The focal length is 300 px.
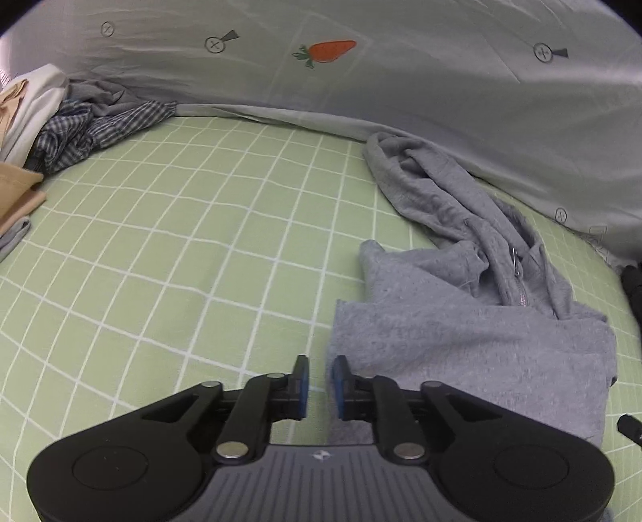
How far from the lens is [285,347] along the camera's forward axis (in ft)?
0.641

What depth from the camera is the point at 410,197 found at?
0.925 ft

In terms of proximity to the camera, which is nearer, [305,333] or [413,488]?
[413,488]

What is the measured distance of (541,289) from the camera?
24.7 centimetres

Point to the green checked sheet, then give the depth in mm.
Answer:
(168,249), 219 mm

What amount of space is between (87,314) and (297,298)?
16.3cm

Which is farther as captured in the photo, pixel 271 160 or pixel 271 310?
pixel 271 160

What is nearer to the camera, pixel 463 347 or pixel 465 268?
pixel 463 347

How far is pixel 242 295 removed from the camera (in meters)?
0.210

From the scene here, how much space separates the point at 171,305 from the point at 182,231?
0.070 metres

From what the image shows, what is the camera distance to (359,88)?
0.299 meters

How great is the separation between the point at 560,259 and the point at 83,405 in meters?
0.552

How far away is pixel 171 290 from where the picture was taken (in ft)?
0.660

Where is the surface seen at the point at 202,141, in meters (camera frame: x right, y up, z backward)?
(-0.138, 0.181, -0.308)

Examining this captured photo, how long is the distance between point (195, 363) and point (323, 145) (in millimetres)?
292

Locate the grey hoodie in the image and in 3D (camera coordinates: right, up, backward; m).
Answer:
[473, 333], at (0.096, -0.025, -0.166)

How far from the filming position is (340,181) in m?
0.303

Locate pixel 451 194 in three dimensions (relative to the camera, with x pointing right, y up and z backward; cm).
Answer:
(14.8, 10.9, -29.7)

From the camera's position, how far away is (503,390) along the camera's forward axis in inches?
6.05
